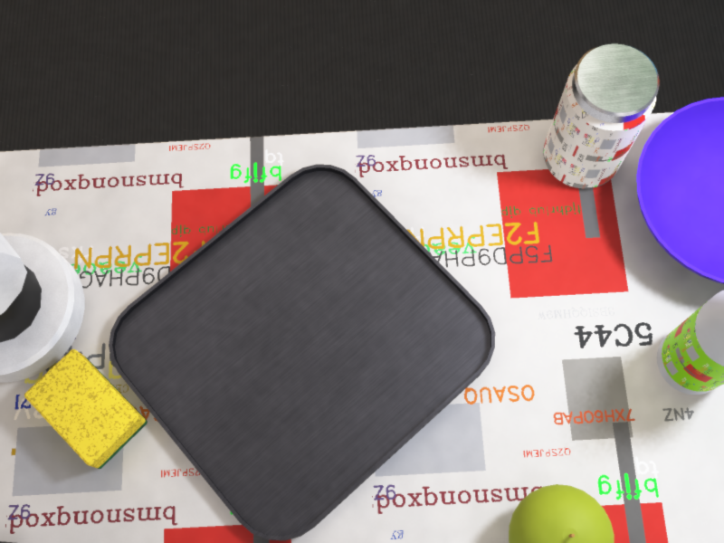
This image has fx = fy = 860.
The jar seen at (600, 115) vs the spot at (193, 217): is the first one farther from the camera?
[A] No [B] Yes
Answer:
[A] No
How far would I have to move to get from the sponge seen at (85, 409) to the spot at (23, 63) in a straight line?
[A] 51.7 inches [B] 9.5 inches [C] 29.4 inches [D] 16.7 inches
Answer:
[A] 51.7 inches
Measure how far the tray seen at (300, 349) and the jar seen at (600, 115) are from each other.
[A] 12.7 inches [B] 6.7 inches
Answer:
[A] 12.7 inches
